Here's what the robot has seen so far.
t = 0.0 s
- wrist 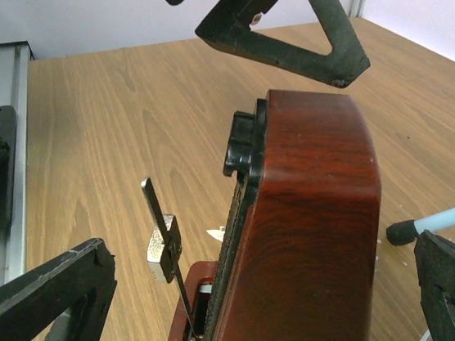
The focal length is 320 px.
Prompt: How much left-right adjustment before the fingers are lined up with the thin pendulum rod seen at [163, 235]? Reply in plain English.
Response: 1.1 in left, roughly.

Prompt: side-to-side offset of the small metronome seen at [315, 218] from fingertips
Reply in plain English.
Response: Roughly 0.4 in right for the small metronome seen at [315, 218].

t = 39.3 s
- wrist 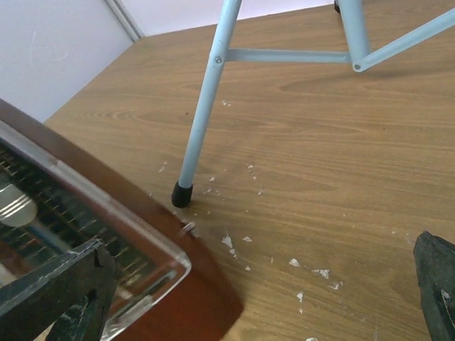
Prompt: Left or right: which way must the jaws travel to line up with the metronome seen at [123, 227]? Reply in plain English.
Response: That's left.

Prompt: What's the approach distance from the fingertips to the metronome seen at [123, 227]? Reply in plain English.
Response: Estimated 2.3 in.

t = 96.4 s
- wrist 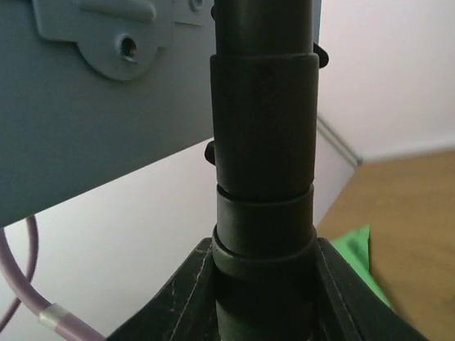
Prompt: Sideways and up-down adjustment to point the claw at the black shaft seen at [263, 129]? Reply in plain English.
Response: Just 0.0 in left and 1.8 in up.

